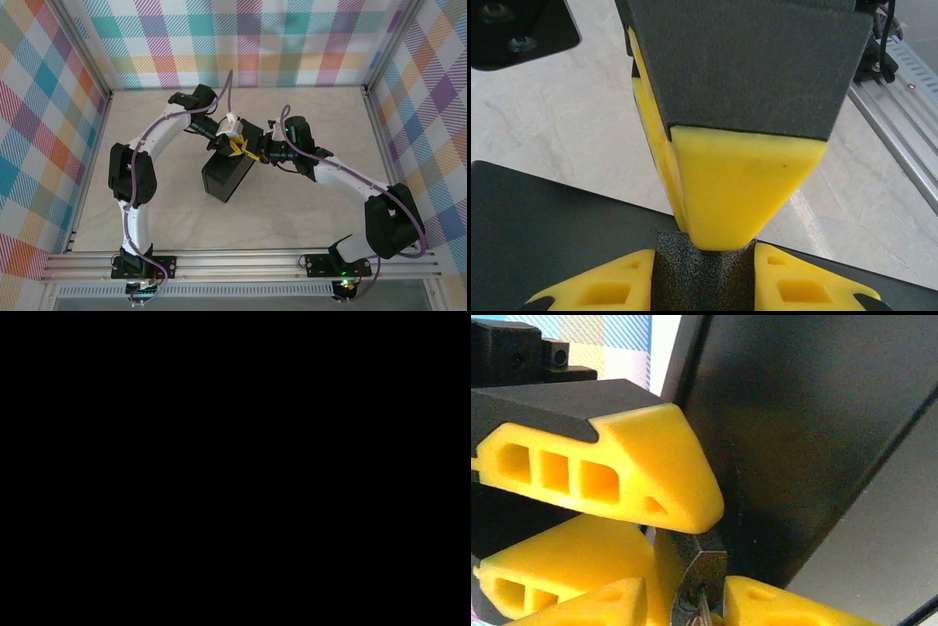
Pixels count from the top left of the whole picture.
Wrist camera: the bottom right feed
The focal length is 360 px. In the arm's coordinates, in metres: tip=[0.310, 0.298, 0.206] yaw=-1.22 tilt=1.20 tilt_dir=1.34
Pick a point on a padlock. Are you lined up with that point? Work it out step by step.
Padlock: pixel (698, 571)
Spot straight below the gripper: (683, 595)
Error right in the image ≈ 0.007 m
Error up in the image ≈ 0.008 m
Image right, in the arm's axes = (cos(yaw), sin(yaw)) = (cos(-1.22), sin(-1.22)) = (0.344, -0.939)
Image up, in the arm's axes = (-sin(yaw), cos(yaw)) = (0.939, 0.344)
Move = error right · image right + error up · image up = 0.007 · (0.344, -0.939) + 0.008 · (0.939, 0.344) = (0.010, -0.004) m
New position = tip + move = (0.310, 0.298) + (0.010, -0.004) = (0.320, 0.294) m
Distance to move = √(0.010² + (-0.004)²) = 0.011 m
Lined up (within 0.02 m)? 0.011 < 0.02, so yes
